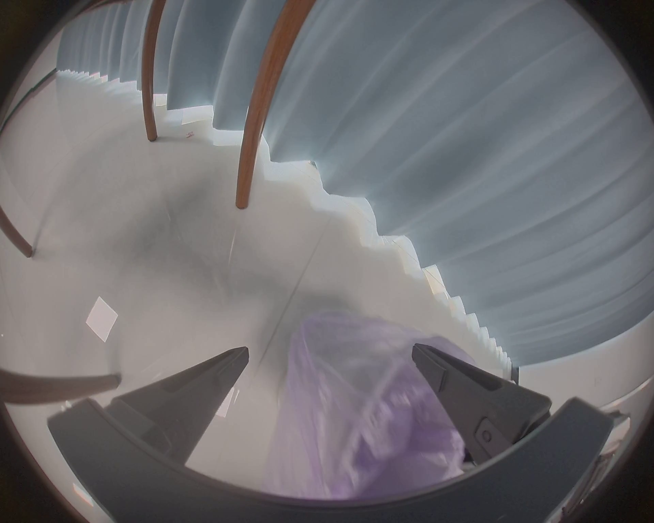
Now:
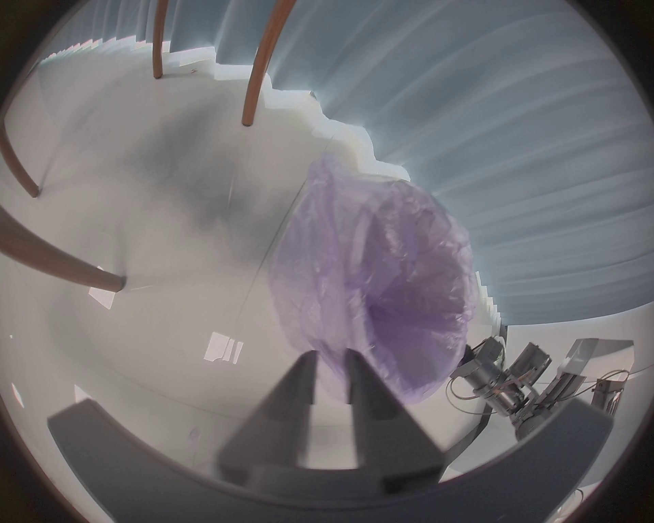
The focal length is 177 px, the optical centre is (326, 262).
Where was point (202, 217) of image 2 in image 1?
[193, 321]
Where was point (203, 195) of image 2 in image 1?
[194, 296]
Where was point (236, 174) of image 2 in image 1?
[229, 271]
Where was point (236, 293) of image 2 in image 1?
[231, 401]
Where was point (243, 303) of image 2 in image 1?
[239, 410]
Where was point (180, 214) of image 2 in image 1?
[170, 317]
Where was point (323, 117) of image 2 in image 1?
[323, 192]
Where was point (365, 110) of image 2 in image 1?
[367, 183]
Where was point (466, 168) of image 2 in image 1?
[474, 238]
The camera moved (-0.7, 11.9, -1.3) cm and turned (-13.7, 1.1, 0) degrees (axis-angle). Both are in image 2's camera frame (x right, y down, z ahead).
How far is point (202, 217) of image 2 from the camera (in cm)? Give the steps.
Same point in image 1: (193, 321)
Lens distortion: too large to triangulate
Estimated depth ~ 26.7 cm
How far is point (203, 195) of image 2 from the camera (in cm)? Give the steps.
Same point in image 1: (194, 296)
Lens distortion: too large to triangulate
Estimated depth ~ 27.2 cm
